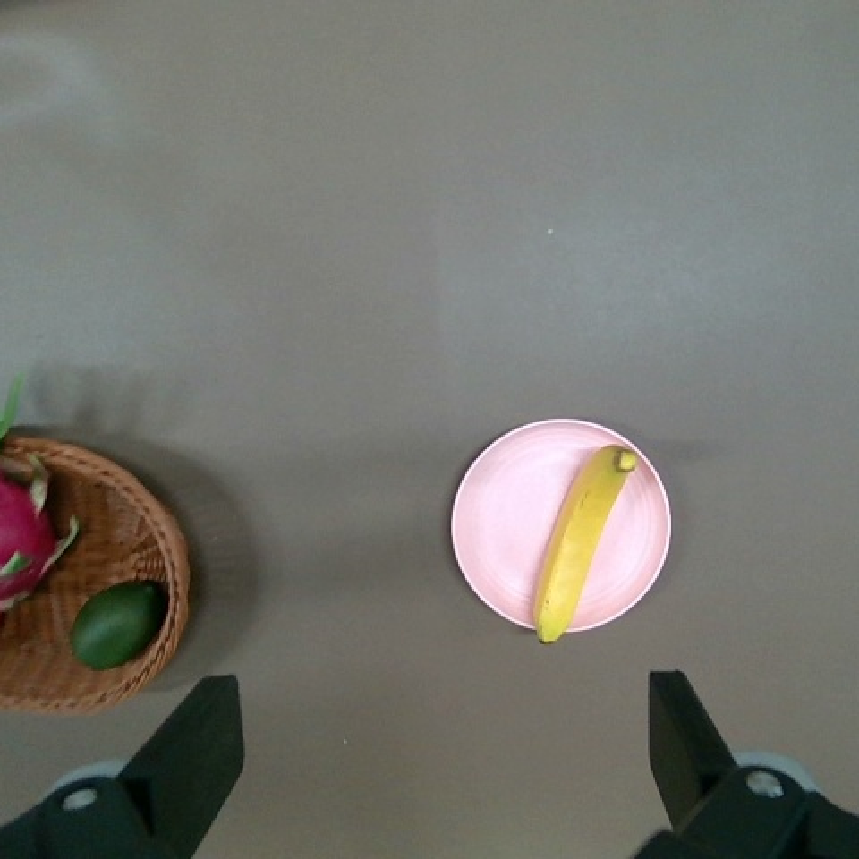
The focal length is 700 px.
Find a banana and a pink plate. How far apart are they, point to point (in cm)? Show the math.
Banana: at (577, 546), depth ≈ 60.7 cm
Pink plate: at (507, 519), depth ≈ 64.3 cm
Offset in the image plane ≈ 6.3 cm
Depth offset = 64.3 - 60.7 = 3.6 cm
Straight-line distance = sqrt(offset in the image plane^2 + depth offset^2) = sqrt(6.3^2 + 3.6^2) = 7.3 cm
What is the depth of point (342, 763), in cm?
68.5
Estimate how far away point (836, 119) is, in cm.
59.7
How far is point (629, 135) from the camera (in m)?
0.604
